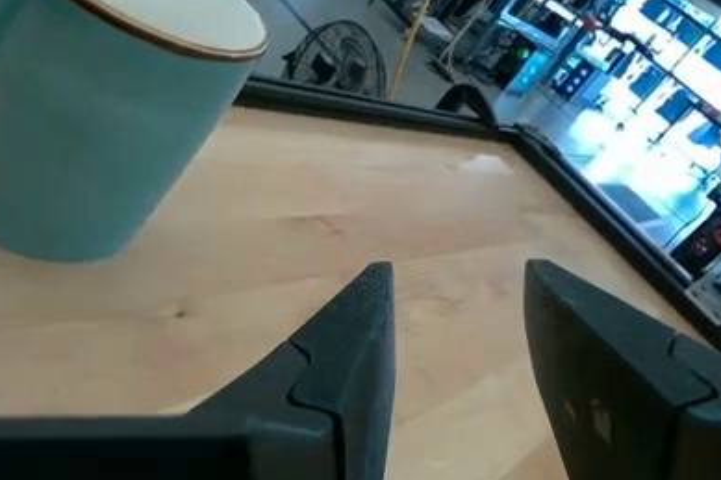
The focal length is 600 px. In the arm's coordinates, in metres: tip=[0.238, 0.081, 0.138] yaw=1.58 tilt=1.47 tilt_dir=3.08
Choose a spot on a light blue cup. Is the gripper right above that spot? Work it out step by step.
Light blue cup: pixel (99, 113)
Going straight down, the gripper lands: below the picture
Error right in the picture ≈ -0.089 m
Error up in the picture ≈ 0.109 m
Picture right, in the arm's axes = (cos(yaw), sin(yaw)) = (cos(1.58), sin(1.58)) = (-0.009, 1.000)
Picture up, in the arm's axes = (-sin(yaw), cos(yaw)) = (-1.000, -0.009)
Move = error right * picture right + error up * picture up = -0.089 * (-0.009, 1.000) + 0.109 * (-1.000, -0.009) = (-0.108, -0.090) m
Goal = tip + move = (0.238, 0.081) + (-0.108, -0.090) = (0.130, -0.009) m
Length of the move = sqrt((-0.108)^2 + (-0.090)^2) = 0.141 m
Lined up (within 0.02 m)? 0.141 >= 0.02, so no
